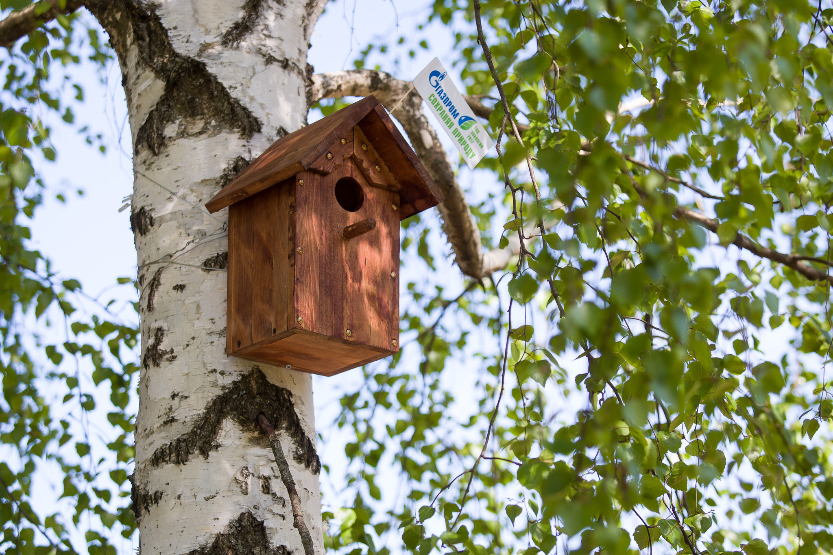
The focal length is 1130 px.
3.5 inches of clearance, enough for the wooden birdhouse near 321,243? Return a boolean. Answer: false
Please determine how far apart the wooden birdhouse near 321,243 and the birdhouse roof near 322,142 are. Give it in inches. Just the number. Answer: 3.9
